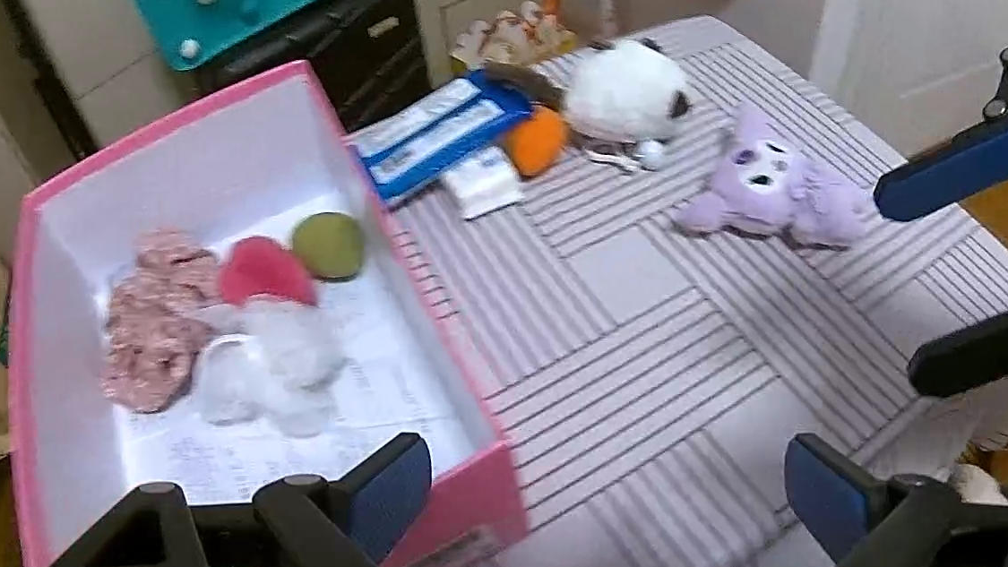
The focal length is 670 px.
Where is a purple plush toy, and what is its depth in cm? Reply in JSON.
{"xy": [764, 189], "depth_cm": 38.9}
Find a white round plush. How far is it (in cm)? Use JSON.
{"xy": [625, 88], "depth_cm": 40.8}
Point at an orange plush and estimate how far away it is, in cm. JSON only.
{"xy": [536, 145], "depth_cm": 42.4}
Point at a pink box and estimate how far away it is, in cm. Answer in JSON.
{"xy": [257, 157], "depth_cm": 37.3}
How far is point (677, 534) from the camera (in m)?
0.295
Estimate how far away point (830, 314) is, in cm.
37.1
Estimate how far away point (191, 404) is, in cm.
32.6
